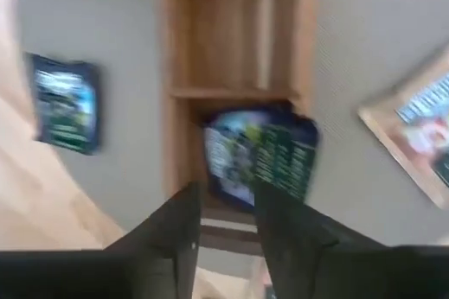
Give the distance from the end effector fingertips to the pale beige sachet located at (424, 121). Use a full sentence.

From the fingertips, the distance to the pale beige sachet located at (424, 121) comes to 132 mm.

